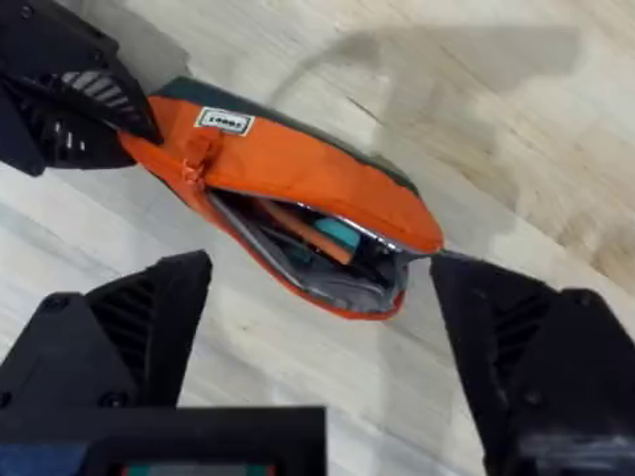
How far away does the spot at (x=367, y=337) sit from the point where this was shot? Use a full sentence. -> Along the camera's viewing axis, the spot at (x=367, y=337) is 0.416 metres out.
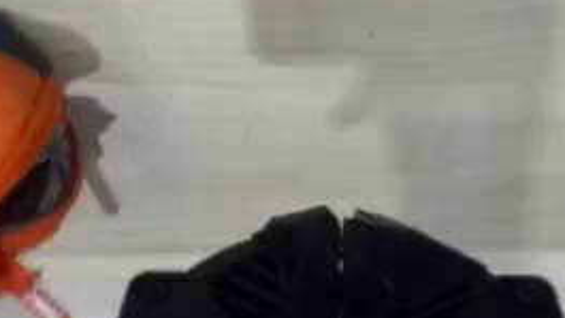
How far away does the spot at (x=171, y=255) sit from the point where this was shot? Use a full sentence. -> Along the camera's viewing axis, the spot at (x=171, y=255) is 0.373 metres out.
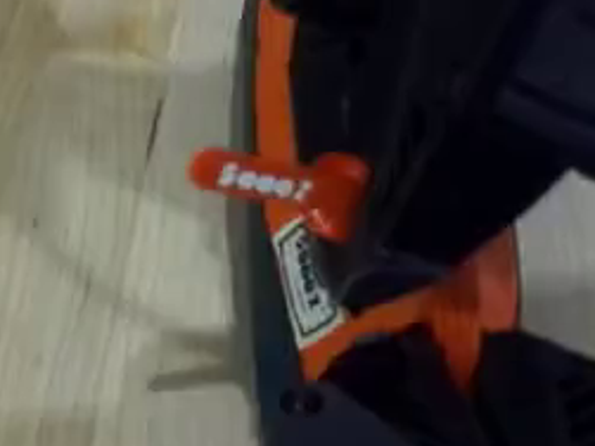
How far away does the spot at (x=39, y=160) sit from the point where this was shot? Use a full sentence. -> Along the camera's viewing axis, the spot at (x=39, y=160) is 0.307 metres out.
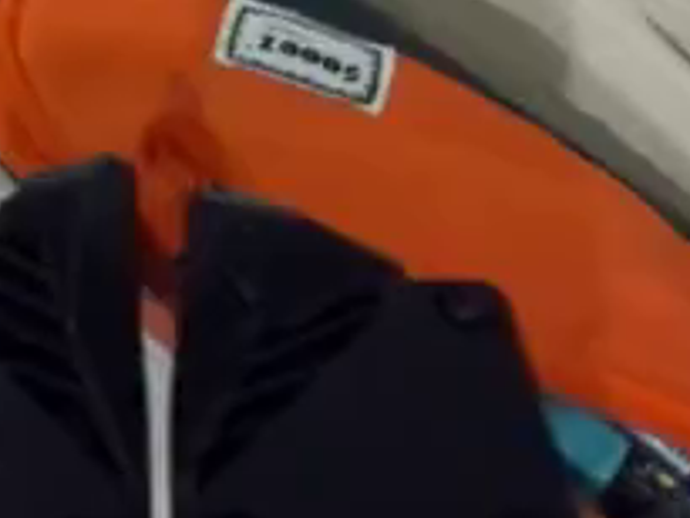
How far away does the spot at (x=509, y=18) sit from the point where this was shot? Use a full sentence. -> Along the camera's viewing axis, the spot at (x=509, y=18) is 0.299 metres out.
